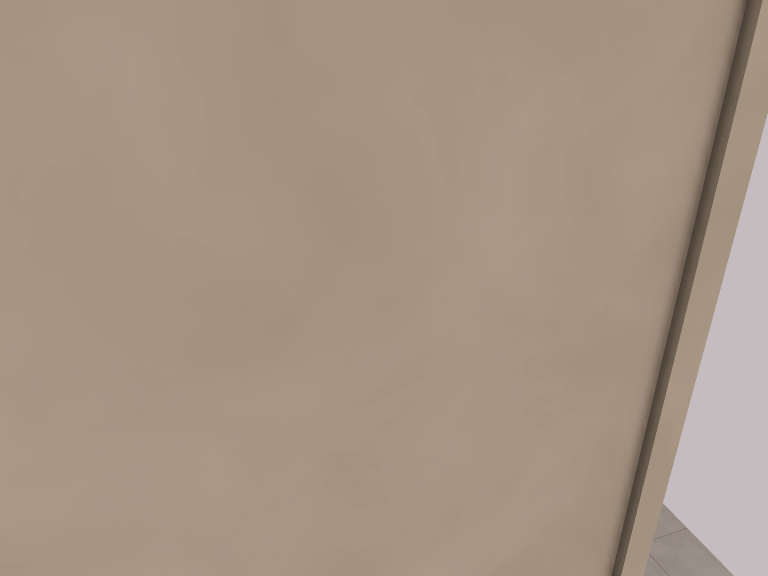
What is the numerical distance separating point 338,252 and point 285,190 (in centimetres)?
8.7

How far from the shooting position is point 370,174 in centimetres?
66.0

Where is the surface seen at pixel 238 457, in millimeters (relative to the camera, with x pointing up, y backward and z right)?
(-188, -757, -161)

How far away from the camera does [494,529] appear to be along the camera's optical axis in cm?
98.4

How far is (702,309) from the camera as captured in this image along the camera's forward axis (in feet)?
2.95

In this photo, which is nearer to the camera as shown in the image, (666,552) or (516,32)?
(516,32)

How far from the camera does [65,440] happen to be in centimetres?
67.1

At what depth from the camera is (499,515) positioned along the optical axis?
974mm

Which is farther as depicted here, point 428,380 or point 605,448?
point 605,448

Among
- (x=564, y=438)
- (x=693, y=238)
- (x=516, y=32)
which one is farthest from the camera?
(x=564, y=438)

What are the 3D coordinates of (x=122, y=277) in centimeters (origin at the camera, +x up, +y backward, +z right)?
(0.9, -61.7, -23.6)

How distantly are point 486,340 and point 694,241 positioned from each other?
0.968 ft

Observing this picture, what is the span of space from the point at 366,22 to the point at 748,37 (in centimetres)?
43.0

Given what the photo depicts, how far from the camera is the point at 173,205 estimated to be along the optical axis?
60.4 centimetres

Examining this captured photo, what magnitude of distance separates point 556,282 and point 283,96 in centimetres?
39.6

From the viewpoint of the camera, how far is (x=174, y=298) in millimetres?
644

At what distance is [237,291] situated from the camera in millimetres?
665

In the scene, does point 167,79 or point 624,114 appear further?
point 624,114

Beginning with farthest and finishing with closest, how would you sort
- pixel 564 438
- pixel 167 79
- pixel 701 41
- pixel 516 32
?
pixel 564 438 → pixel 701 41 → pixel 516 32 → pixel 167 79

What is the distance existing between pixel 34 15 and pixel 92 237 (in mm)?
180

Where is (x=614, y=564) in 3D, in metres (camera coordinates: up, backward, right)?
(-0.463, -1.145, 0.386)

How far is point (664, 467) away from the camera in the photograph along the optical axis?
1.03 meters

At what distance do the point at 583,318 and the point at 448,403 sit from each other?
20.0cm
